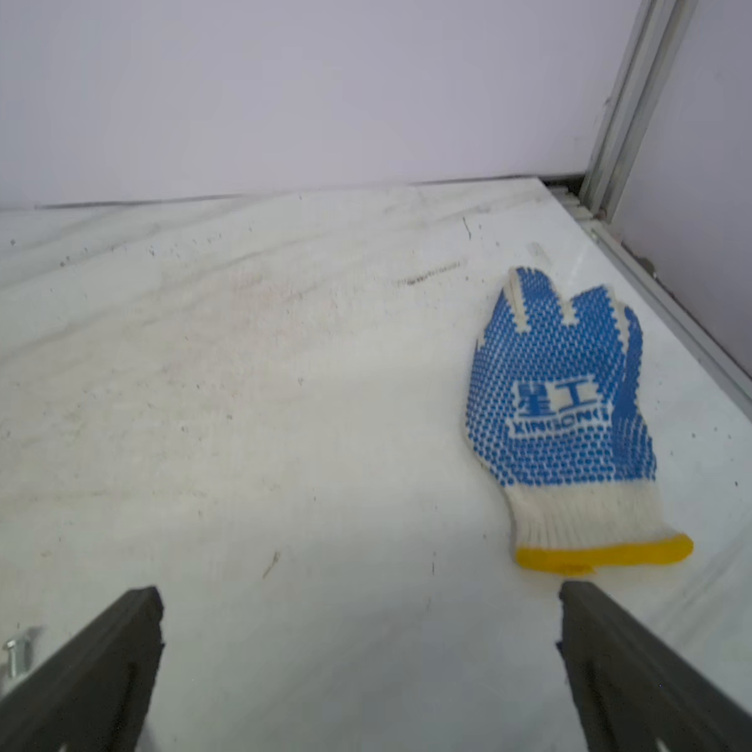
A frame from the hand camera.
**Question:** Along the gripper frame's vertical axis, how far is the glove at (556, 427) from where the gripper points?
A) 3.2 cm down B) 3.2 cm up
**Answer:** A

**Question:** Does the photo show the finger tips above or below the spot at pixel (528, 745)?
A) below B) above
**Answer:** B

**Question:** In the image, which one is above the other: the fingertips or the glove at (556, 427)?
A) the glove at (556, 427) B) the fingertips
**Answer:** A

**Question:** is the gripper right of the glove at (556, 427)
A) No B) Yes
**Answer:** A

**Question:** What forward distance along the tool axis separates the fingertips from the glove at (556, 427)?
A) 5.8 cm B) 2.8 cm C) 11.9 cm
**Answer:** C

